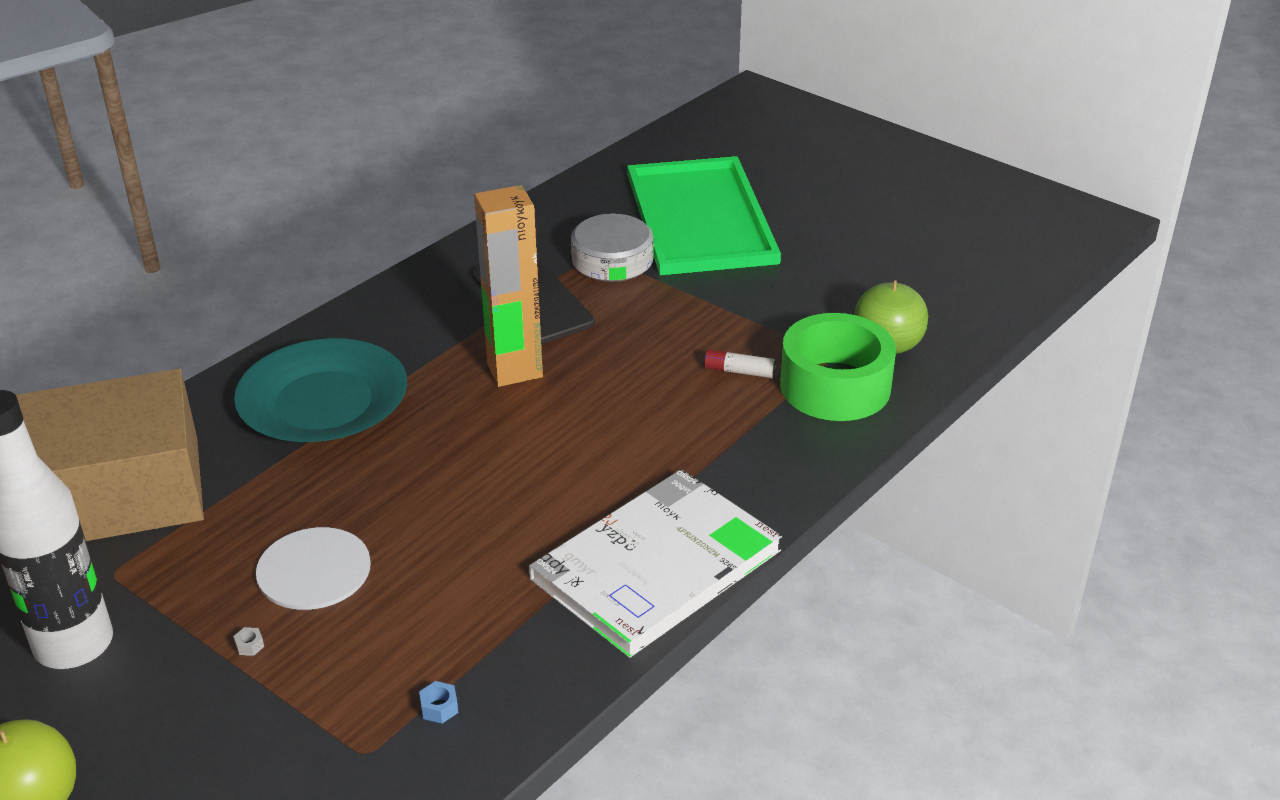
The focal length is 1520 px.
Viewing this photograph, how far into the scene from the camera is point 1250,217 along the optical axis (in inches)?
115.04

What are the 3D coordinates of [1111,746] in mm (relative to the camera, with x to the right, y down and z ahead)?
(593, 436, 1915)

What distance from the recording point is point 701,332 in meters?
1.493

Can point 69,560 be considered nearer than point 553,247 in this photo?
Yes

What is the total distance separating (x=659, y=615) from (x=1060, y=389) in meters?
0.872

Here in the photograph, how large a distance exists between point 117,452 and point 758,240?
70.7cm

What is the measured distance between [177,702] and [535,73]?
2.486 meters

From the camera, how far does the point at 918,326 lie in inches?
56.32

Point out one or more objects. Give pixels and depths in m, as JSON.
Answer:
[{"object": "box", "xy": [509, 284], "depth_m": 1.360}]

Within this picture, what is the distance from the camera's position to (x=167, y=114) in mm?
3265

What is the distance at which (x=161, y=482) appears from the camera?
1.244m

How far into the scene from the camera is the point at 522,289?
1.368 m

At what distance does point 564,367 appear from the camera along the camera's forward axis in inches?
57.01

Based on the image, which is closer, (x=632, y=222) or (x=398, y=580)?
(x=398, y=580)

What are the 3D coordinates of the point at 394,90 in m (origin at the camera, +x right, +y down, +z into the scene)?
(-0.540, -0.681, 3.352)

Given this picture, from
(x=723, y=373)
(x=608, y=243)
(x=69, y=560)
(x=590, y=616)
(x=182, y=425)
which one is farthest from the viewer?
(x=608, y=243)

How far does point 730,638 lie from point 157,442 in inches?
39.89

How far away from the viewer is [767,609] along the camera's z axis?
6.904 feet
